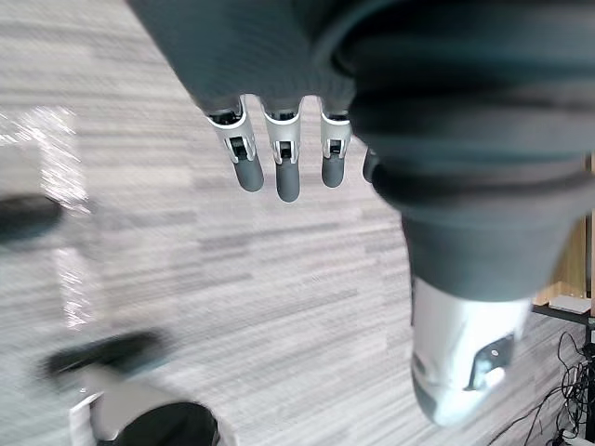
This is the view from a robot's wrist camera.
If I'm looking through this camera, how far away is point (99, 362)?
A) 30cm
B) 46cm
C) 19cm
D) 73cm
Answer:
B
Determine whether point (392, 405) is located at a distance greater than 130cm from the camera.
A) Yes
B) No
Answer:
B
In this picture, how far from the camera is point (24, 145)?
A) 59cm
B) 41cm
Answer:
B
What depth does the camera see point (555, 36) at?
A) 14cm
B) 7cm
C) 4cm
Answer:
C
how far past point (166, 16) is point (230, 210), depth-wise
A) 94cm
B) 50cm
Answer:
B
